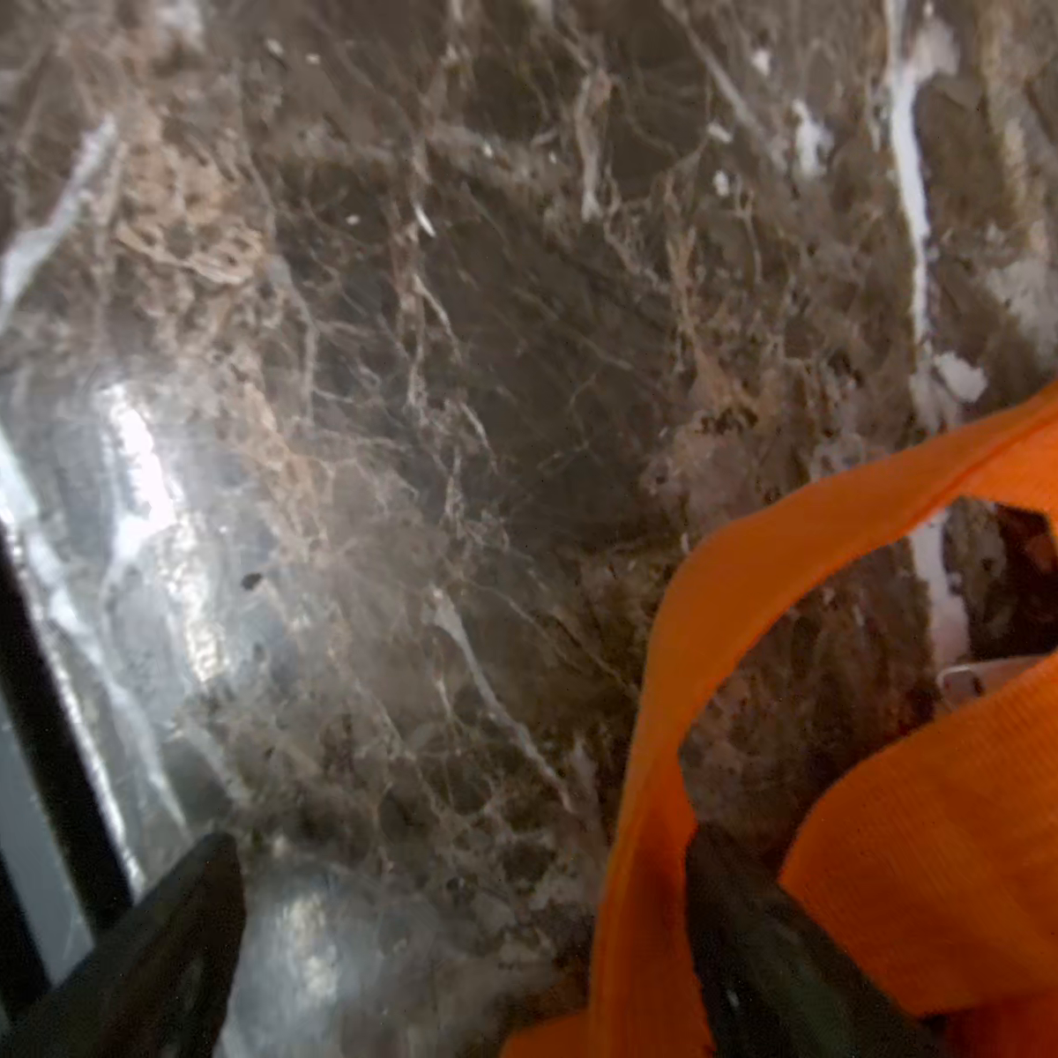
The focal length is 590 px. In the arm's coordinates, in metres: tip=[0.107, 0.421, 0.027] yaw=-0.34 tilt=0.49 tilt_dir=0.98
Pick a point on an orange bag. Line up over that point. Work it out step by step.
Orange bag: at (1056, 865)
Where the gripper would land: (455, 818)
Gap right in the picture ≈ 0.100 m
Gap up in the picture ≈ -0.002 m
Picture right, in the arm's axes = (cos(yaw), sin(yaw)) = (cos(-0.34), sin(-0.34)) = (0.943, -0.333)
Picture up, in the arm's axes = (-sin(yaw), cos(yaw)) = (0.333, 0.943)
Move = gap right · picture right + gap up · picture up = 0.100 · (0.943, -0.333) + (-0.002) · (0.333, 0.943) = (0.094, -0.035) m
Goal = tip + move = (0.107, 0.421) + (0.094, -0.035) = (0.201, 0.386) m
Length of the move = √(0.094² + (-0.035)²) = 0.100 m
Lined up to begin with (within 0.02 m)? 0.100 ≥ 0.02, so no
